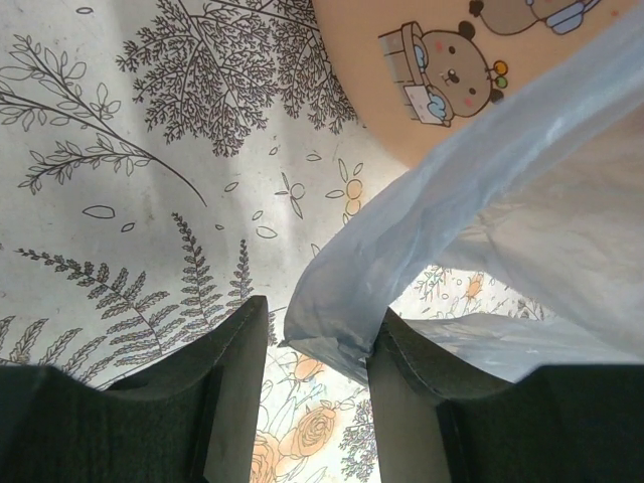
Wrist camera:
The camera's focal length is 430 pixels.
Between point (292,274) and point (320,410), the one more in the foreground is point (292,274).
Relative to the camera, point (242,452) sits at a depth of 3.9 inches.
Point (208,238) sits 5.9 inches from the camera.
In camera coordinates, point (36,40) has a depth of 4.2 inches.
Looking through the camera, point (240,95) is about 5.8 inches away.
